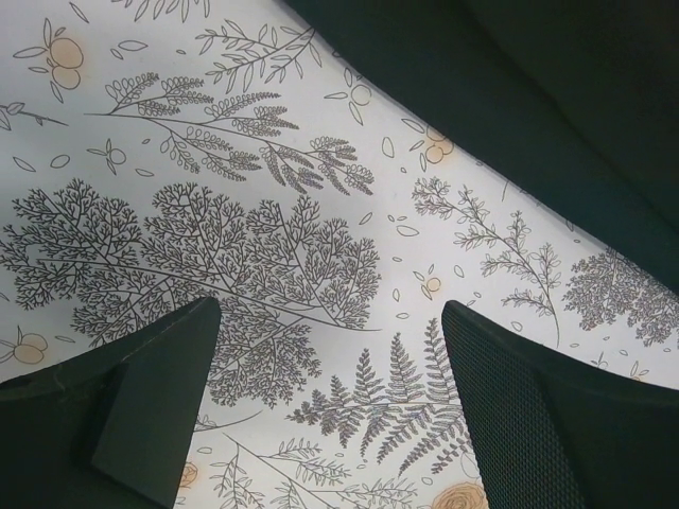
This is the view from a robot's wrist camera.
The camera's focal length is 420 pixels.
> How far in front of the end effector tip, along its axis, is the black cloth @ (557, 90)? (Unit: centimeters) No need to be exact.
Close to 9 cm.
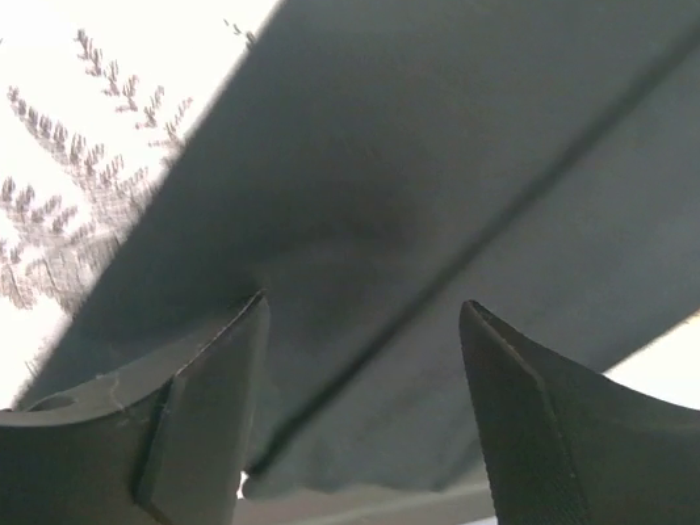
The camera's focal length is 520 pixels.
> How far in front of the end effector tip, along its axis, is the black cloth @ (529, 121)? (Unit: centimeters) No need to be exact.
Close to 4 cm.
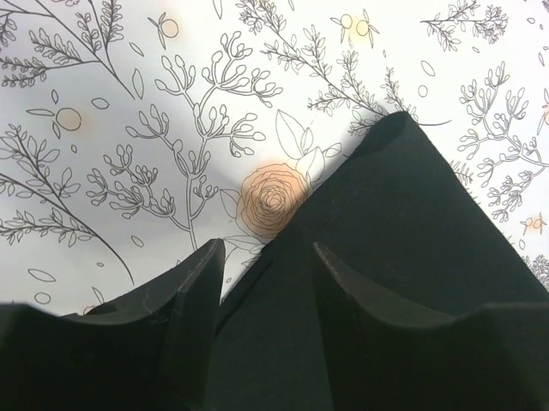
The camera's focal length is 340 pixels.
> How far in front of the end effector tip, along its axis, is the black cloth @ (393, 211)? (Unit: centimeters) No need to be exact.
Close to 4 cm.
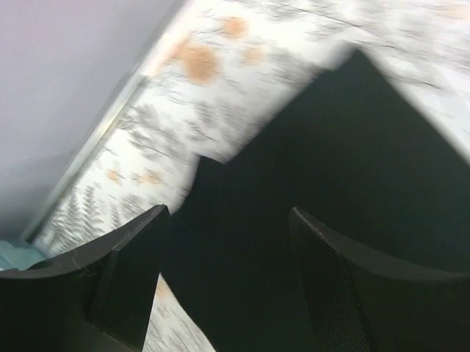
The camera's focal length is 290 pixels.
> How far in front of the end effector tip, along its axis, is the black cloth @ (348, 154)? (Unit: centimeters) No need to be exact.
Close to 6 cm.
